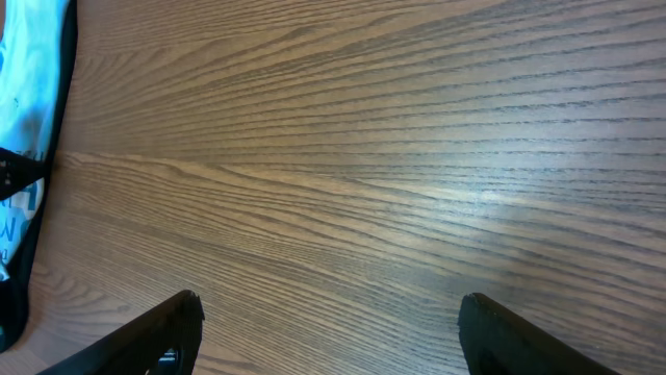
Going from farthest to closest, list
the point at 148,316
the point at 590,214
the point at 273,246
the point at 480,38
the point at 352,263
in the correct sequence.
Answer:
1. the point at 273,246
2. the point at 352,263
3. the point at 480,38
4. the point at 590,214
5. the point at 148,316

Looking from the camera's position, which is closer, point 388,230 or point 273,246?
point 388,230

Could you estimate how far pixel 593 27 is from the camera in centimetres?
18.4

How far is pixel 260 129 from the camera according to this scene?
0.292 m

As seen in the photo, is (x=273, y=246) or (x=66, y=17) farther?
(x=66, y=17)

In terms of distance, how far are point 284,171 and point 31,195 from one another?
1.376ft

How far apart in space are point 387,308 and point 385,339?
2.1cm

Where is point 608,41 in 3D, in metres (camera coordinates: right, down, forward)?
(0.150, -0.078, 0.180)

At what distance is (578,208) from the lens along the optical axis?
0.599 feet

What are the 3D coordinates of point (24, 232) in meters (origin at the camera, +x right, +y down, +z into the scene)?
(-0.428, 0.065, 0.468)

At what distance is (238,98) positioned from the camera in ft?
1.002

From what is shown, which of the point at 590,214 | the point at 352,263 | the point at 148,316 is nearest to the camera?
the point at 148,316

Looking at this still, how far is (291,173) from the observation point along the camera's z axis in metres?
0.274

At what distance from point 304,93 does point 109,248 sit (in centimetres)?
30.1

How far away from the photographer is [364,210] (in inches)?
9.53

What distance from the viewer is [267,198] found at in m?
0.284

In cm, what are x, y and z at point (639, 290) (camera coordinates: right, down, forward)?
(15.6, 5.3, 16.9)

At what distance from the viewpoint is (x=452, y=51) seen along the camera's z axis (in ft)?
0.719

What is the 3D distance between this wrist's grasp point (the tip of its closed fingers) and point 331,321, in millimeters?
168

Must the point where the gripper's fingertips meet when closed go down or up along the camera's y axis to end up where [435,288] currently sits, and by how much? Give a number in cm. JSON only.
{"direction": "down", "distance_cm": 3.1}

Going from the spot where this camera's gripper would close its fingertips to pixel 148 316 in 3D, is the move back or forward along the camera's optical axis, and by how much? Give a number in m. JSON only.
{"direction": "back", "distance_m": 0.020}

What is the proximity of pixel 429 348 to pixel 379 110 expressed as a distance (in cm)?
16.2

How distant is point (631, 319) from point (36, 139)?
64.1 cm

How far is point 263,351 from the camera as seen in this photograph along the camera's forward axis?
27.8 centimetres

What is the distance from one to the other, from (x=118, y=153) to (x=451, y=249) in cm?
37.7

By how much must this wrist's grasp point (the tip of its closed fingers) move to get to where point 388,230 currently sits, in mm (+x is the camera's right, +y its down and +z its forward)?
(41, -4, 138)

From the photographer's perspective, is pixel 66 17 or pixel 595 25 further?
pixel 66 17
